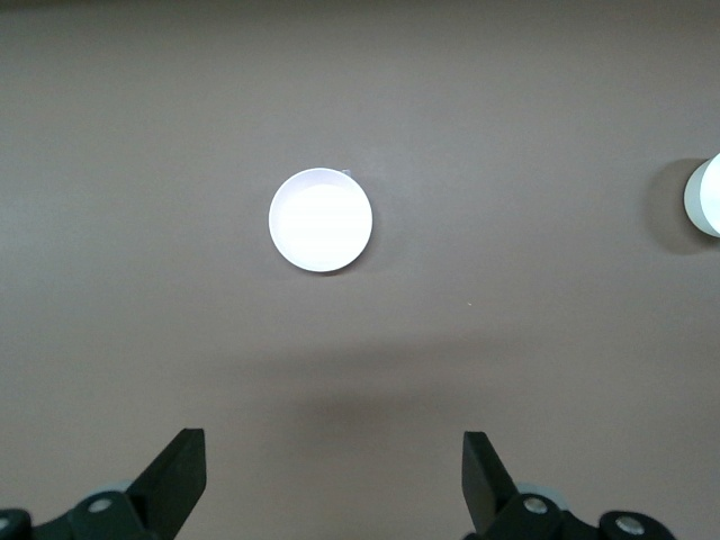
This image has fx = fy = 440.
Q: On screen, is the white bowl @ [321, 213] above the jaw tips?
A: Yes.
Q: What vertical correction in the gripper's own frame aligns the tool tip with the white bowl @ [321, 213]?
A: 105 millimetres up.
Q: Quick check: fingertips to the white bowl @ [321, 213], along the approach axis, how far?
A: 389 millimetres.
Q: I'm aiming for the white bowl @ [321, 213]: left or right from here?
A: Left.
